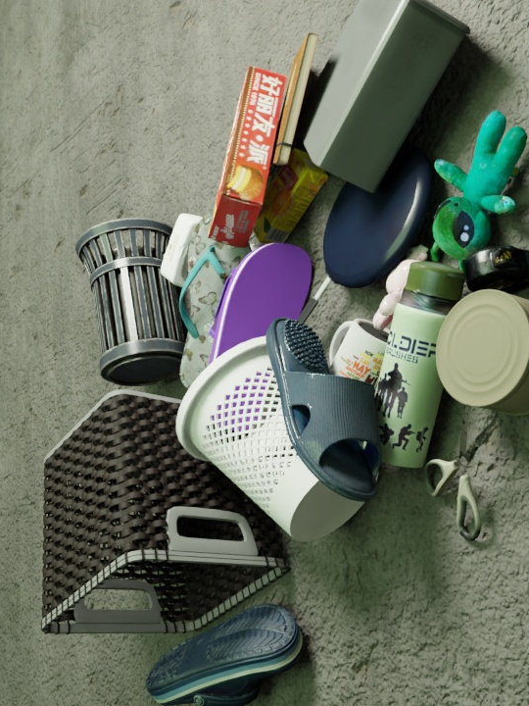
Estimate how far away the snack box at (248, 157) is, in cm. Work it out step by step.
Edges: (267, 70), (228, 244)
Actual size across the view ≈ 25.3 cm
Size in the image = √((267 - 228)² + (244 - 70)²) = 178 px
Focal length ≈ 900 px
Distance from the camera = focal length × actual size / size in the image = 900 × 25.3 / 178 = 127.9 cm
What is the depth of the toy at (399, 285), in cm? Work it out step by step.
Edges: (421, 245), (373, 327)
Actual size across the view ≈ 11.3 cm
Size in the image = √((421 - 373)² + (327 - 245)²) = 95 px
Distance from the camera = focal length × actual size / size in the image = 900 × 11.3 / 95 = 107.1 cm
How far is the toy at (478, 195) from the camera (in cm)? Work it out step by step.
Edges: (489, 113), (464, 260)
Actual size across the view ≈ 16.9 cm
Size in the image = √((489 - 464)² + (260 - 113)²) = 149 px
Distance from the camera = focal length × actual size / size in the image = 900 × 16.9 / 149 = 102.1 cm
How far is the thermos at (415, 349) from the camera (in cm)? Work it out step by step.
Edges: (440, 263), (392, 466)
Actual size across the view ≈ 23.9 cm
Size in the image = √((440 - 392)² + (466 - 263)²) = 209 px
Distance from the camera = focal length × actual size / size in the image = 900 × 23.9 / 209 = 102.9 cm
